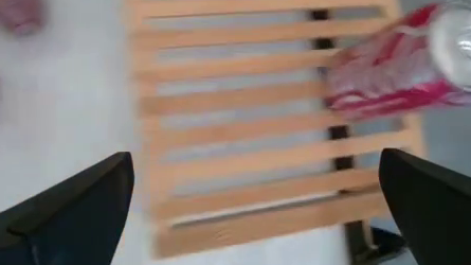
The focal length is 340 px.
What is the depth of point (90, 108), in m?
0.428
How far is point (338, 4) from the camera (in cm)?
32.0
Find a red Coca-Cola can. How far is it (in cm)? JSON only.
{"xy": [436, 60], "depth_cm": 18.4}
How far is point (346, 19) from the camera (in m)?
0.324
